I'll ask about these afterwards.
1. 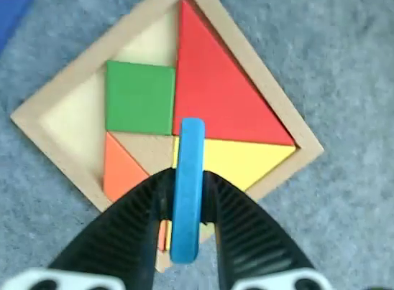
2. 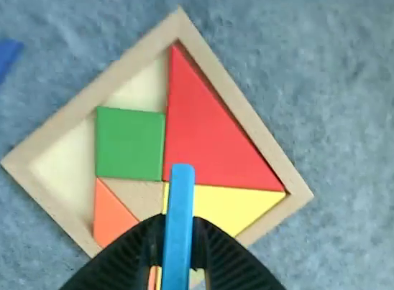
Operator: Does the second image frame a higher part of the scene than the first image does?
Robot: yes
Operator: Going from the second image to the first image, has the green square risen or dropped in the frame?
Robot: risen
